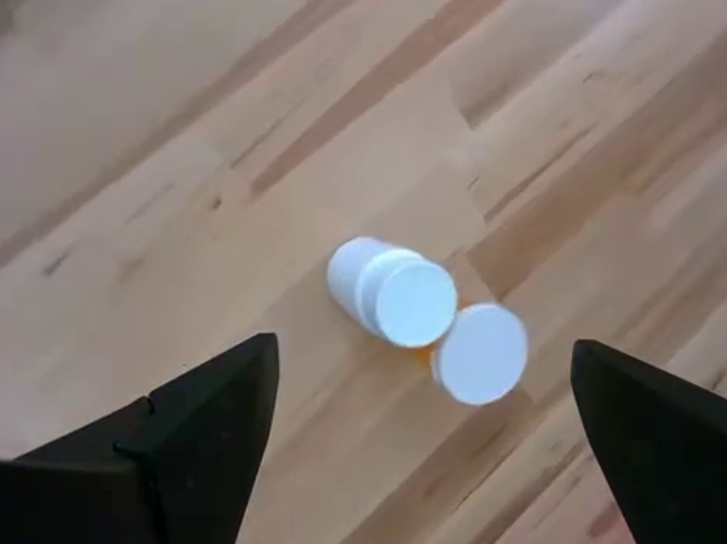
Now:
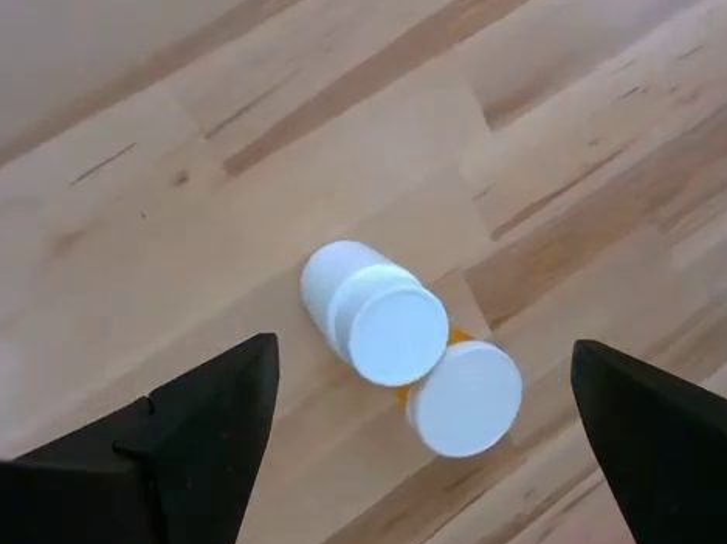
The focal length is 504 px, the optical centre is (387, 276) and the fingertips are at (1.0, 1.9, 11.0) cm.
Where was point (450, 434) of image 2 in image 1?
[471, 384]
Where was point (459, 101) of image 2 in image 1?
[441, 106]
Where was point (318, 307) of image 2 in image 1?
[346, 294]
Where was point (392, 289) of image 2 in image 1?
[407, 265]
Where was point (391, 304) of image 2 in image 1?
[407, 278]
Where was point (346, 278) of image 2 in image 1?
[367, 264]
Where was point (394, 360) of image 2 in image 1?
[416, 325]
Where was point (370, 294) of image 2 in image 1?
[386, 274]
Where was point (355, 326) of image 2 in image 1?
[379, 301]
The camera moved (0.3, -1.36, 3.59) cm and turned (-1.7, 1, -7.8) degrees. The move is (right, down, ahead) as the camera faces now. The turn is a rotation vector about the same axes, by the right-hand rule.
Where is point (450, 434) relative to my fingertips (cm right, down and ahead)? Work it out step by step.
Same point in image 1: (471, 384)
Lens distortion: small
Without the rotation = (471, 384) rotated by (1.7, -1, 7.8) degrees = (447, 378)
Parallax in y = 378 - 434 = -56 px
Pixels from centre = 378 - 276 = 102 px
Depth = (focal length × move down - pixels from centre × move ahead) / parallax = (504 × (-1.36) - 102 × 3.59) / (-56) = (-685.44 - 366.18) / (-56) = -1051.62 / (-56) = 18.8 cm
Right of the camera = (x - centre x) × depth / focal length = (450 - 387) × 18.8 / 504 = 2.4 cm
Down from the camera = (y - centre y) × depth / focal length = (434 - 276) × 18.8 / 504 = 5.9 cm
Offset = (right, down, depth) - fingertips = (2.4, 5.9, 18.8) - (1.0, 1.9, 11.0) = (1.4, 4.0, 7.8) cm
Between the fingers? no
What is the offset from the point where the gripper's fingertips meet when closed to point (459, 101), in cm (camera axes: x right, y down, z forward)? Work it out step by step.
Same point in image 1: (441, 106)
Lens distortion: small
Without the rotation = (441, 106) rotated by (1.7, -1, 7.8) degrees = (456, 98)
Parallax in x = 456 - 459 = -3 px, too small to triangulate
Depth ≈ 22.7 cm
Right of the camera = (x - centre x) × depth / focal length = (459 - 387) × 22.7 / 504 = 3.2 cm
Down from the camera = (y - centre y) × depth / focal length = (101 - 276) × 22.7 / 504 = -7.9 cm
Offset = (right, down, depth) - fingertips = (3.2, -7.9, 22.7) - (1.0, 1.9, 11.0) = (2.2, -9.8, 11.7) cm
Between the fingers? no
